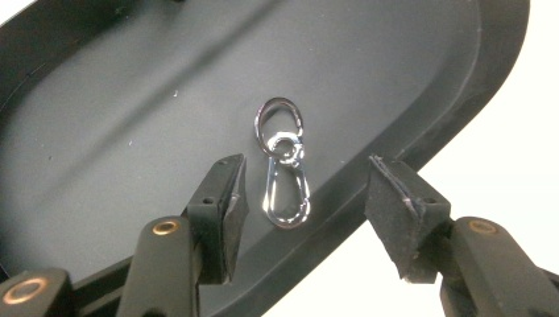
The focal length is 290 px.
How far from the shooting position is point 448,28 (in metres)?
0.166

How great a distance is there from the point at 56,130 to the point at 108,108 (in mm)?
26

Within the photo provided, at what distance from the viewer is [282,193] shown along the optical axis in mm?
150

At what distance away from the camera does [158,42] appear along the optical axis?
0.145m

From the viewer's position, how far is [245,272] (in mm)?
147

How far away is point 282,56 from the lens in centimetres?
15.3

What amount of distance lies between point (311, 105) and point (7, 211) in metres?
0.156

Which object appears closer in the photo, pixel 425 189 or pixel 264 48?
pixel 425 189

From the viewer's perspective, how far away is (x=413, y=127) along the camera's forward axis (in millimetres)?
161

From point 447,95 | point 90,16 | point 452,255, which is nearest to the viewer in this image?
point 452,255

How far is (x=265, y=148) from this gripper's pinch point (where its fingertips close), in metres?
0.042

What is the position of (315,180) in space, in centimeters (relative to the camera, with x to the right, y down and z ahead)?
(1.9, 1.1, 15.3)

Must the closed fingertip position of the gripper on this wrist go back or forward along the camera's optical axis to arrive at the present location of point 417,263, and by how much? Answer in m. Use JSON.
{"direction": "back", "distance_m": 0.039}

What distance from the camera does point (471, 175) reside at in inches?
6.54

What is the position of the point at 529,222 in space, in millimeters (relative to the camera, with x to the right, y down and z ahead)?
(149, 38, 170)

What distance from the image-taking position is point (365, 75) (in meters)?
0.158

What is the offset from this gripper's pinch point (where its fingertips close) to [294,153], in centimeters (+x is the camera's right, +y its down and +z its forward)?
(-0.2, -1.0, 3.7)

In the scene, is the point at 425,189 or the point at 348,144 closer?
the point at 425,189

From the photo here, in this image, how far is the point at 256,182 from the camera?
14.9 cm

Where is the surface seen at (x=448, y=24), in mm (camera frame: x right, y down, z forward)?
(99, -79, 167)

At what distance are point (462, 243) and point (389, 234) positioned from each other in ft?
0.083

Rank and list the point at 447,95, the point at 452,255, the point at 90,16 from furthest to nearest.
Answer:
the point at 447,95 → the point at 90,16 → the point at 452,255

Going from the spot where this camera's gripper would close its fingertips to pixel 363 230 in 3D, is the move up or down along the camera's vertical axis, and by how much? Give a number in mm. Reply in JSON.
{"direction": "down", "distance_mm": 32}

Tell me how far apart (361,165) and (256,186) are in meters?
0.058

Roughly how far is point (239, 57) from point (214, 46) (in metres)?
0.014

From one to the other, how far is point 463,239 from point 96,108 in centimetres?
15.7

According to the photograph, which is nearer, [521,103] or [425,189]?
[425,189]
